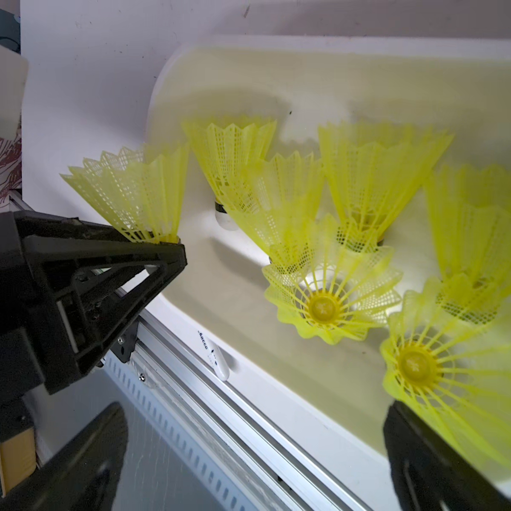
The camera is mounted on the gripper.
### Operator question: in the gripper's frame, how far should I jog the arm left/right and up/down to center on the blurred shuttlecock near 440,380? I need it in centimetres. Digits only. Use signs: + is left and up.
-9.2, -2.7

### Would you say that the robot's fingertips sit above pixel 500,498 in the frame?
Yes.

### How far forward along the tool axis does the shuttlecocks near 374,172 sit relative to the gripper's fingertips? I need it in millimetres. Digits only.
89

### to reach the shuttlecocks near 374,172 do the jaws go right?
Yes.

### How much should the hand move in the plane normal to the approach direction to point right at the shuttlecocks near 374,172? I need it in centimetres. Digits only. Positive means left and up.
-6.3, 5.7

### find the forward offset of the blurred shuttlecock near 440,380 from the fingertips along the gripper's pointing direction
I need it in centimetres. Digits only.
3.8

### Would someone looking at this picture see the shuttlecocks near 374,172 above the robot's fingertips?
Yes.

